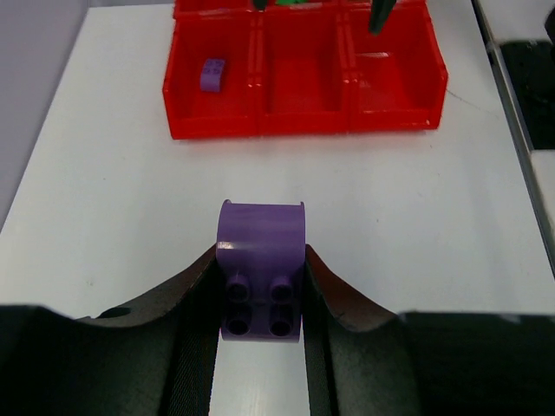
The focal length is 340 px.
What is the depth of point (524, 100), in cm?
47.6
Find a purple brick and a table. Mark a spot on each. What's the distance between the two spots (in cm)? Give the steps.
Purple brick: at (260, 234), depth: about 12.3 cm
Table: at (434, 217), depth: about 42.5 cm
Difference across the image: about 20.4 cm
Depth difference = 42.5 - 12.3 = 30.2 cm
Straight-line distance = sqrt(difference across the image^2 + depth difference^2) = sqrt(20.4^2 + 30.2^2) = 36.4 cm
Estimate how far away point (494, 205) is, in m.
0.426
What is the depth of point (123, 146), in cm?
49.8
